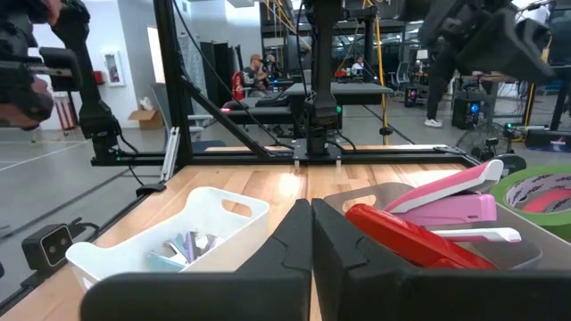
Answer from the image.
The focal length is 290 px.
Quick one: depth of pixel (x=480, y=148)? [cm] roughly 243cm
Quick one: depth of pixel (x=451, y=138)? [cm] roughly 348cm
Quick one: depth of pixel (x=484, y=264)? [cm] roughly 30cm
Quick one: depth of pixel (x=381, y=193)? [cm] roughly 42cm
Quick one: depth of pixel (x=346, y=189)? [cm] roughly 60cm
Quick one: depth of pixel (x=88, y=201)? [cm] roughly 233cm
